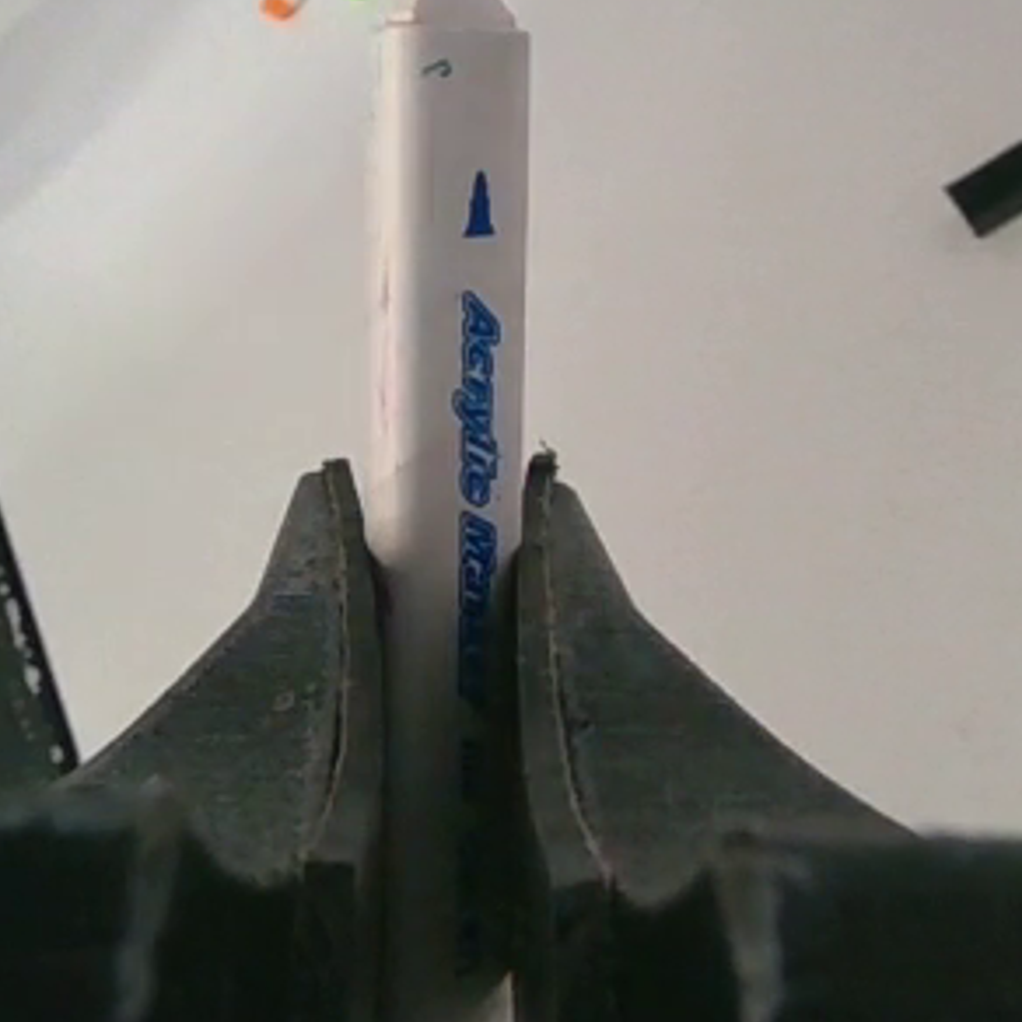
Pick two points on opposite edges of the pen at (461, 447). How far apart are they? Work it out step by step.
Physical span ≈ 1.1 cm
Edge pixels: (373, 446), (523, 449)
Span in the image = √((523 − 373)² + (449 − 446)²) = 150 px
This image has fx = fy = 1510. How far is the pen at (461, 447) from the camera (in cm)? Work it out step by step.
Depth = focal length × physical span ÷ span in the image = 1510 × 1.1 ÷ 150 = 11.1 cm
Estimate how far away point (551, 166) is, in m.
0.463
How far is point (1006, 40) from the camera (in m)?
0.396
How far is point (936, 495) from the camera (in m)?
0.362
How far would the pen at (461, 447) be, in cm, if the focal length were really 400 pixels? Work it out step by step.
Depth = focal length × physical span ÷ span in the image = 400 × 1.1 ÷ 150 = 2.9 cm
